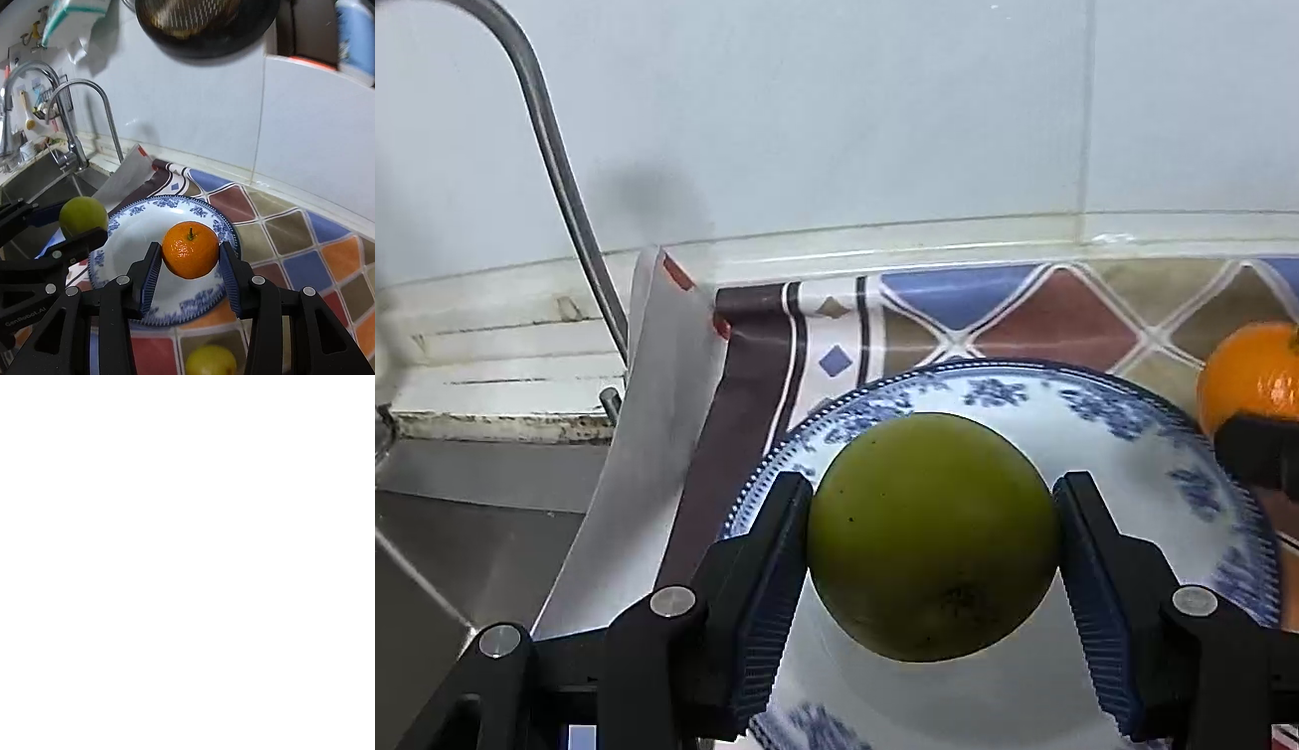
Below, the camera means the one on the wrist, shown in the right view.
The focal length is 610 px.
Of the round green fruit at (932, 535) and the spot at pixel (476, 250), which sits deeper in the scene?
A. the round green fruit at (932, 535) B. the spot at pixel (476, 250)
B. the spot at pixel (476, 250)
Which is at less depth: the spot at pixel (648, 240) or the blue-patterned white porcelain plate at (1149, 451)?
A. the blue-patterned white porcelain plate at (1149, 451) B. the spot at pixel (648, 240)
A. the blue-patterned white porcelain plate at (1149, 451)
Quick check: how far is the round green fruit at (932, 535) from the blue-patterned white porcelain plate at (1149, 451)?
A. 18.7cm B. 89.0cm C. 40.8cm D. 8.6cm
A. 18.7cm
Can you tell if the spot at pixel (680, 616) is more than 3.4cm away from the camera?
A. Yes B. No
A. Yes
From where this photo was taken, how far away is the spot at pixel (656, 307)?
A. 82.6cm B. 145.2cm C. 26.7cm D. 47.0cm
C. 26.7cm
